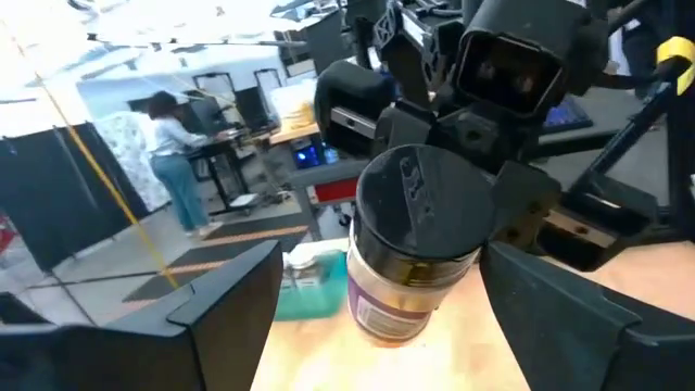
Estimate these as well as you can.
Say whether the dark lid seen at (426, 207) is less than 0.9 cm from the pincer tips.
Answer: no
